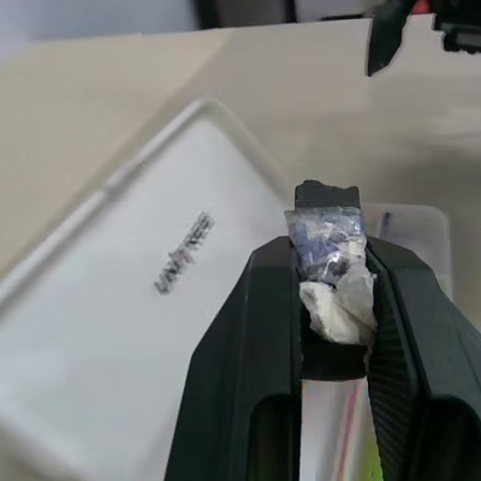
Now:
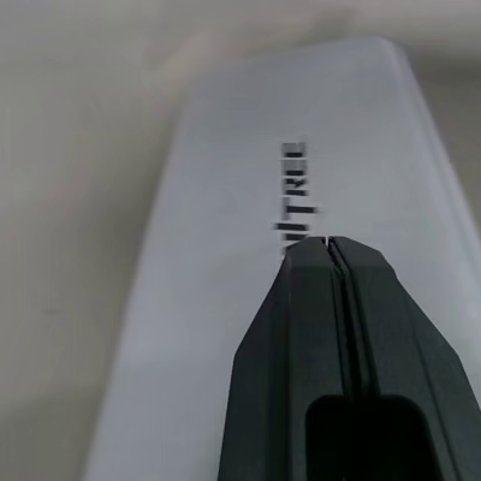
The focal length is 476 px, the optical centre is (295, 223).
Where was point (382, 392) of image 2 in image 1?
on the gripper
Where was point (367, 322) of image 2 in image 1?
on the gripper
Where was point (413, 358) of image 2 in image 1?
on the gripper
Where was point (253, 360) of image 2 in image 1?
on the gripper
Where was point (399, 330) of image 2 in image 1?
on the gripper
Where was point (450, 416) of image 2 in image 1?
on the gripper
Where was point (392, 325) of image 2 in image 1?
on the gripper
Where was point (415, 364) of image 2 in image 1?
on the gripper
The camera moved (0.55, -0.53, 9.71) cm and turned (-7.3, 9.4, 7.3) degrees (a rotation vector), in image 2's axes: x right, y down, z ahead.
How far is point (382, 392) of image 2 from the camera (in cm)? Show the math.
Match in image 1: it moves with the camera, so can't triangulate
Estimated depth ≈ 5.9 cm
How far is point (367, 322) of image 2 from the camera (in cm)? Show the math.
Match in image 1: it moves with the camera, so can't triangulate
Estimated depth ≈ 6.6 cm
